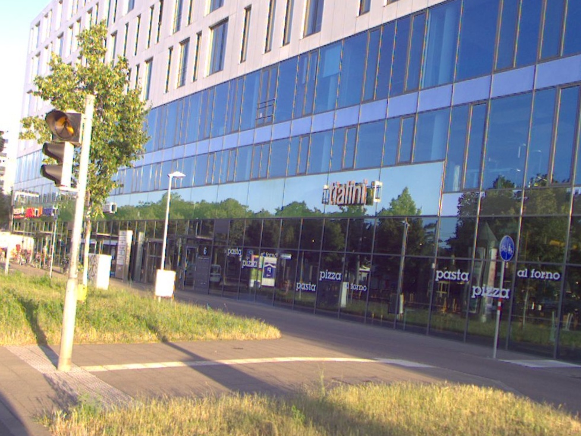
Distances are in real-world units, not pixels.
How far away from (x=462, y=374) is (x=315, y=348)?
2885 mm

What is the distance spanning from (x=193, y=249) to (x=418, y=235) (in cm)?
2551

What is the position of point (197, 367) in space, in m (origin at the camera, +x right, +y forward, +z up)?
(-1.36, 8.32, -2.09)

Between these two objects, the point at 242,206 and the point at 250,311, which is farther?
the point at 242,206

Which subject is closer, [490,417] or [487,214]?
[490,417]

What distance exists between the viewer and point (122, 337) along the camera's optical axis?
10208mm

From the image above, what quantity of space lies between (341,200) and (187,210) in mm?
12162

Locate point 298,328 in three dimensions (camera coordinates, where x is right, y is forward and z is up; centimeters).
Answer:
(22, 1789, -326)

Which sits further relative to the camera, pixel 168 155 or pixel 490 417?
pixel 168 155

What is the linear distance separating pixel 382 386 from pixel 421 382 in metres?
1.35

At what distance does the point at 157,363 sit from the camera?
848cm

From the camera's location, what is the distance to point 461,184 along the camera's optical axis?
19.1 meters

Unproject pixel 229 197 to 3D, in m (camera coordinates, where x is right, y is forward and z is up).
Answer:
(-3.07, 29.12, 0.96)

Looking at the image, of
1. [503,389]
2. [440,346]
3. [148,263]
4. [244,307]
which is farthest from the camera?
[148,263]

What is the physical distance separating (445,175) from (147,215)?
21.5 metres

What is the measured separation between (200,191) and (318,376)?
77.7ft

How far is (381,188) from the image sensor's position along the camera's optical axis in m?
21.6

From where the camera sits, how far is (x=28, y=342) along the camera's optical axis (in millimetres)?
8925

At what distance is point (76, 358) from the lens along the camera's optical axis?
819 centimetres

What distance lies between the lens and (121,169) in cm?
1468

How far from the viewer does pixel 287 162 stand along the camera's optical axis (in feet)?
85.3

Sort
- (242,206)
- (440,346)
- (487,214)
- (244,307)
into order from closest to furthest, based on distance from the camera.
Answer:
(440,346)
(487,214)
(244,307)
(242,206)

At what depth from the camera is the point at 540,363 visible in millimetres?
15408
